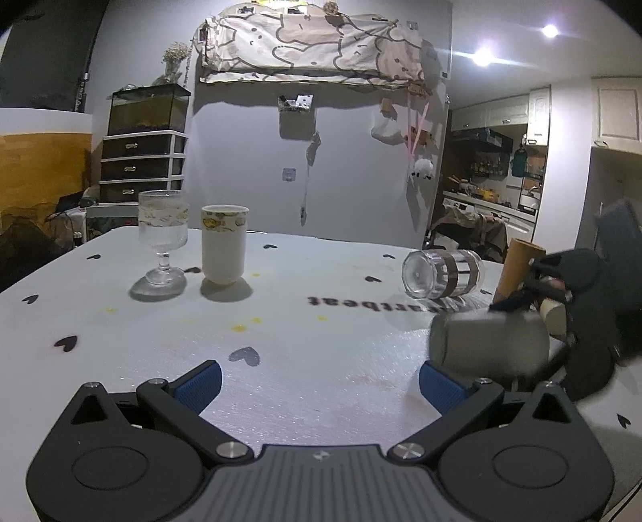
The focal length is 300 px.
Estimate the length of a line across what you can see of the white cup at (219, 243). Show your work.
Real size: about 5.7 cm
Endpoints: (201, 243), (245, 245)
Apparent size = sqrt((245 - 201)^2 + (245 - 243)^2) = 44 px
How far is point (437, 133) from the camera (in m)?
1.117
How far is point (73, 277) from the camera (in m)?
0.341
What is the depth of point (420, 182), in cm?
121.0
